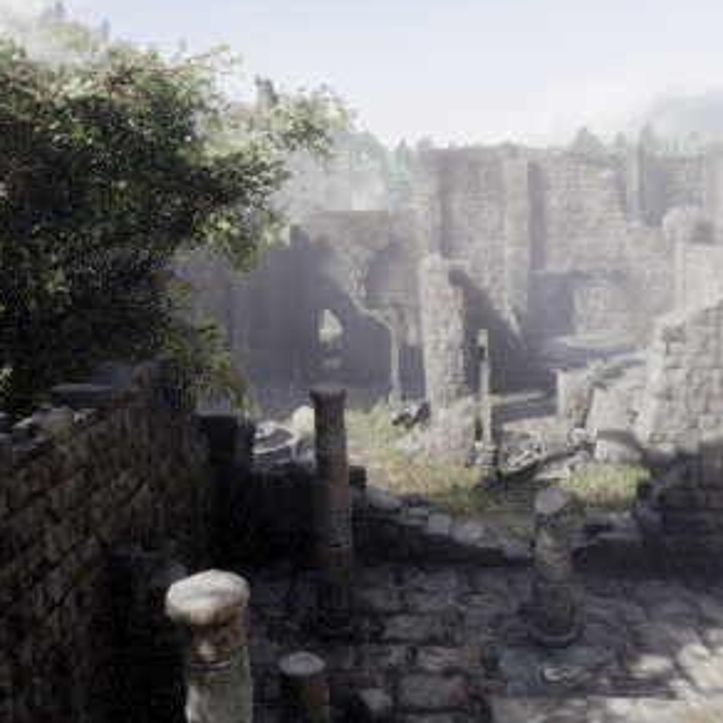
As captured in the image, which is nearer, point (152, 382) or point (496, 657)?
point (152, 382)

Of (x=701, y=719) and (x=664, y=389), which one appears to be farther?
(x=664, y=389)

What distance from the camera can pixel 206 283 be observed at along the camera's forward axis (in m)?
40.4

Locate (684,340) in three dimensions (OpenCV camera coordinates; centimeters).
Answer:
(1037, -93, 2678)

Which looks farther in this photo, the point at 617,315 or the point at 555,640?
the point at 617,315

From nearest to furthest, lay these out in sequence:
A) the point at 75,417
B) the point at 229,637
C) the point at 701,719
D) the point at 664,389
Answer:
the point at 229,637
the point at 75,417
the point at 701,719
the point at 664,389

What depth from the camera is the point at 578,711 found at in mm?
11454

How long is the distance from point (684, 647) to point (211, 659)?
31.4 feet

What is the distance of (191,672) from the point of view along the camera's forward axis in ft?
20.9

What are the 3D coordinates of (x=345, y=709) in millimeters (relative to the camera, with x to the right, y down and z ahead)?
(-287, 4579, 11935)

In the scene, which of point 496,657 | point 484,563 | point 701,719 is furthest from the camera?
point 484,563

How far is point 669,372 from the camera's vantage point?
1064 inches

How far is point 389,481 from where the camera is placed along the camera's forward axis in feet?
87.6

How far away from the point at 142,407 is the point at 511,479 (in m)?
17.3

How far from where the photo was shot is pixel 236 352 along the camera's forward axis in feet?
139

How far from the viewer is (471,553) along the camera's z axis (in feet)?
53.4

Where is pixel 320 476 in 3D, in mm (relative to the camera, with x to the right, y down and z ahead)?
(-715, 1736, 13378)

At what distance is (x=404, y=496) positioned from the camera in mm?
24620

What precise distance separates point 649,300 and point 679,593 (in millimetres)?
33787

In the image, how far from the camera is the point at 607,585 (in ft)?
50.7

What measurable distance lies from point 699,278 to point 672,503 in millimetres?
30897

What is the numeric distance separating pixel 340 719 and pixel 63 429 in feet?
18.9

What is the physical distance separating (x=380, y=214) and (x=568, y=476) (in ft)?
76.3
